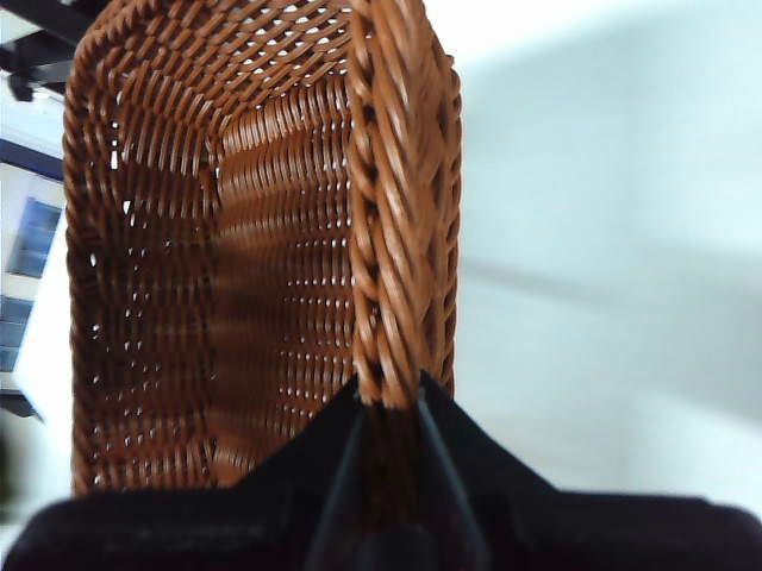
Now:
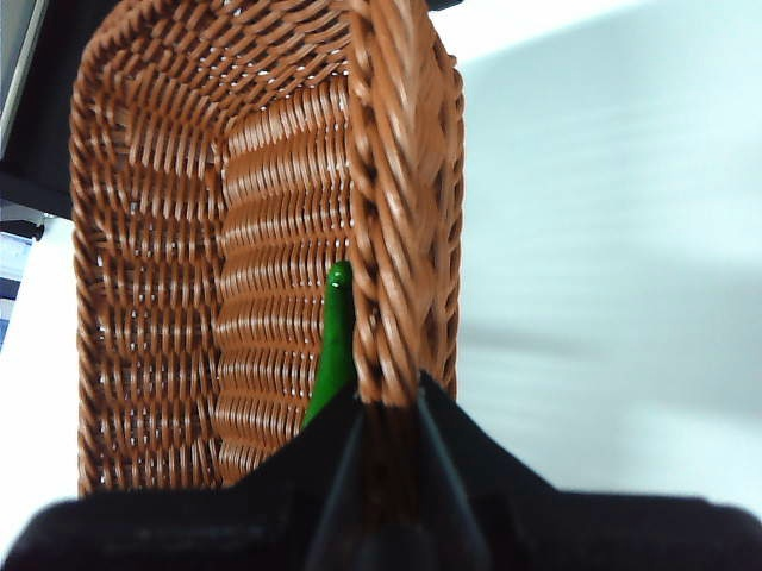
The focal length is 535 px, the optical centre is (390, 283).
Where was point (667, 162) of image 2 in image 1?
out of view
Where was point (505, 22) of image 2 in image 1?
out of view
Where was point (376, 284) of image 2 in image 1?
moved
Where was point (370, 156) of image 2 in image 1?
moved
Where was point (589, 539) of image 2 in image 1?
on the gripper
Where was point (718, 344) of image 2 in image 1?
out of view
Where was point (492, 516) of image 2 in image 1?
on the gripper
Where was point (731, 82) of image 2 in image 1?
out of view
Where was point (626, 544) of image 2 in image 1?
on the gripper
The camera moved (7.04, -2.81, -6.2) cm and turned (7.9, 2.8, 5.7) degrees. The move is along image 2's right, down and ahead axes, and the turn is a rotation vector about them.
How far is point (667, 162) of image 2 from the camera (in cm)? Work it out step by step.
Match in image 1: out of view, so can't triangulate
Depth by eye ~ 27.8 cm
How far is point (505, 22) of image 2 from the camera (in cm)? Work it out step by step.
Match in image 1: out of view, so can't triangulate
Depth by eye ~ 37.2 cm
